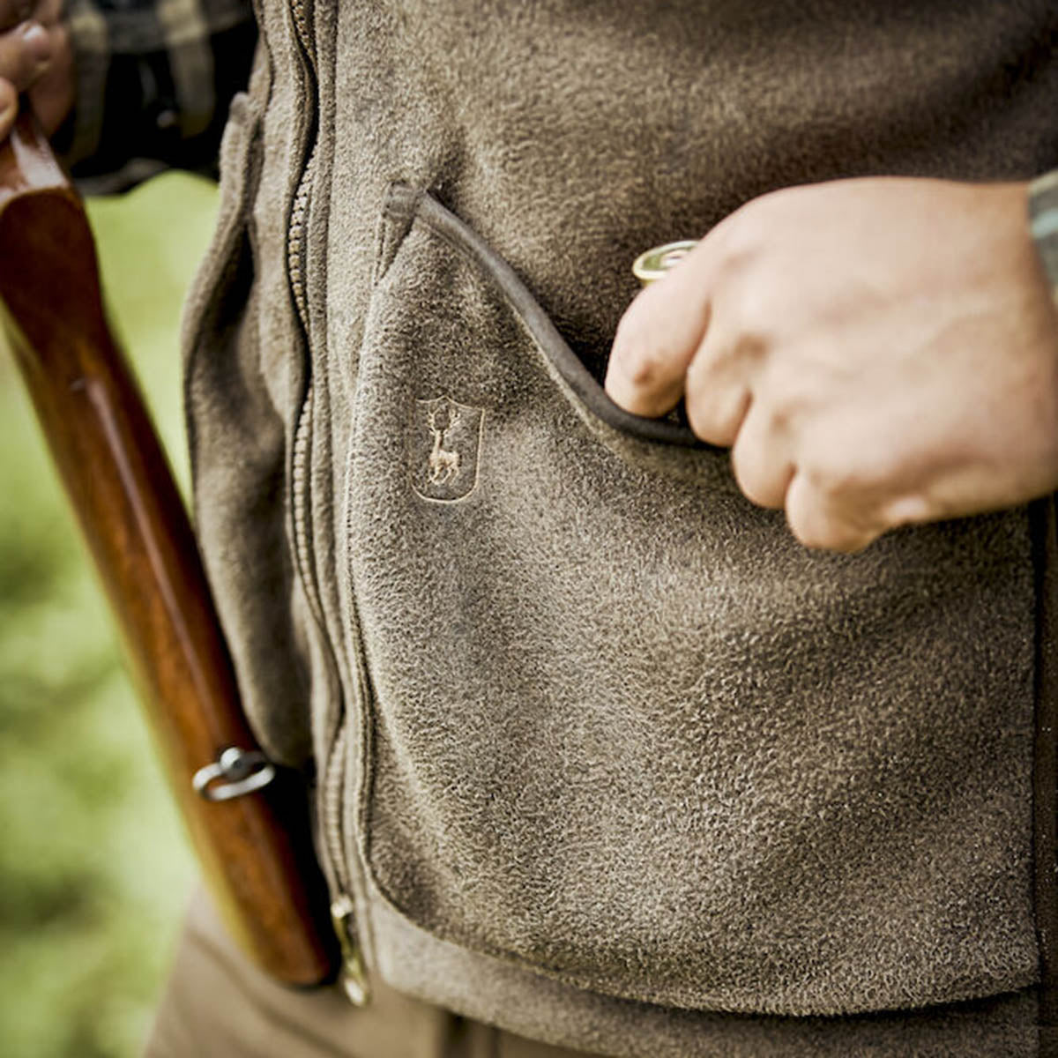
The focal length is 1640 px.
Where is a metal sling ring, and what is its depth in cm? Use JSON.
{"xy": [234, 773], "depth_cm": 55.6}
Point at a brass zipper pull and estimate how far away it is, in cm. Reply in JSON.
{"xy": [350, 952], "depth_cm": 54.4}
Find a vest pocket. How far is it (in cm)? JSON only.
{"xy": [667, 684], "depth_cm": 40.6}
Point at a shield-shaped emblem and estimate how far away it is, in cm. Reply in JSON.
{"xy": [444, 449], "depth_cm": 41.9}
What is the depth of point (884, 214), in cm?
34.5
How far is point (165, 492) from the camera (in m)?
0.545
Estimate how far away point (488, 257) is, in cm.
40.4
